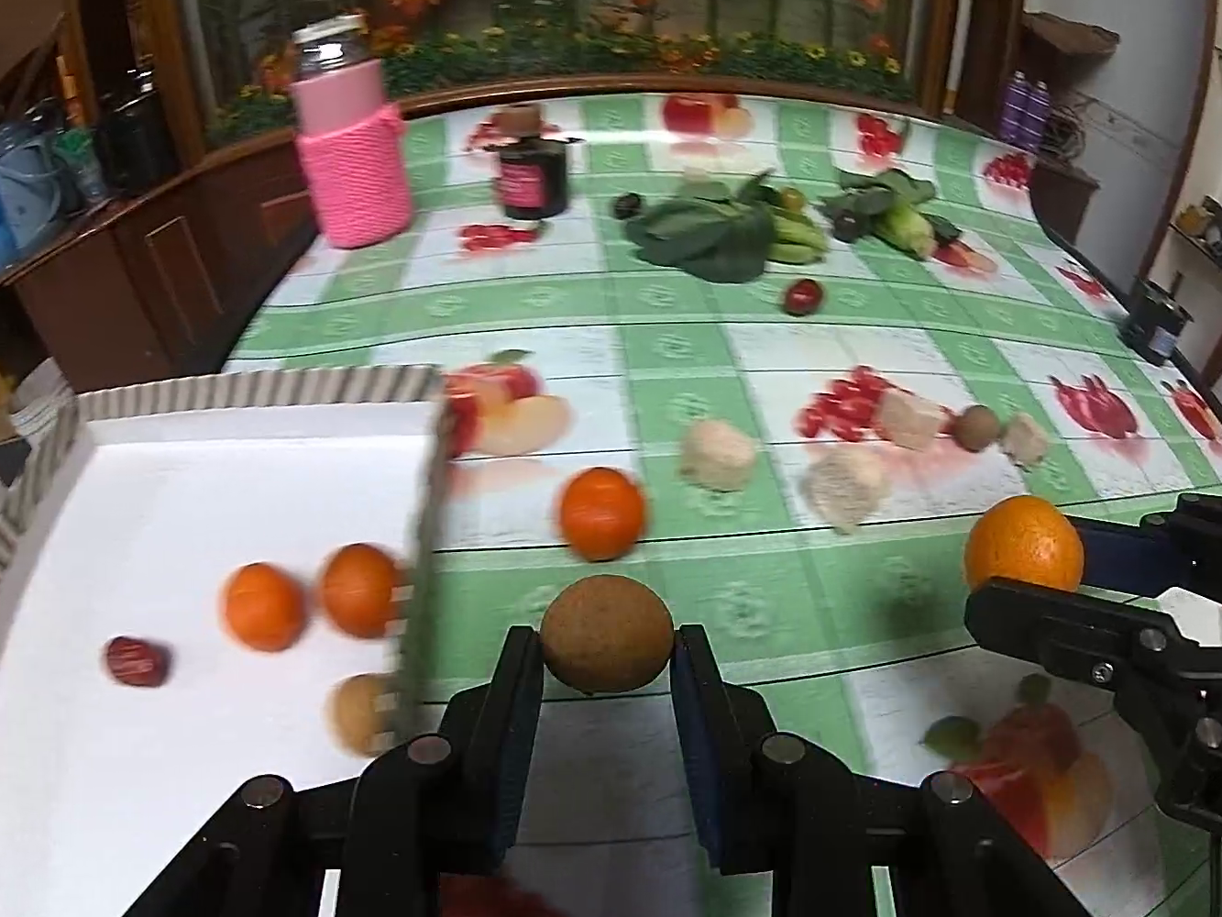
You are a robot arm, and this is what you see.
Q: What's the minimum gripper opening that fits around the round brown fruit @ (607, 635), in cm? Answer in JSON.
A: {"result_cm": 2.7}
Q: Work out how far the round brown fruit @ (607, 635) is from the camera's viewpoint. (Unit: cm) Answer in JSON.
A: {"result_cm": 11.0}
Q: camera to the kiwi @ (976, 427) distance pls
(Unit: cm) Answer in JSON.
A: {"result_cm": 22.7}
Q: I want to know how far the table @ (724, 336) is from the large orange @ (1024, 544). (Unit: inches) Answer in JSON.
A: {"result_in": 8.4}
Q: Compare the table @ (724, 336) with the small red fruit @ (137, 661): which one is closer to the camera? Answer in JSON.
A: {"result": "small red fruit"}
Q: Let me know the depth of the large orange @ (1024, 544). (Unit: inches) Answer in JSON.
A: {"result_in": 4.2}
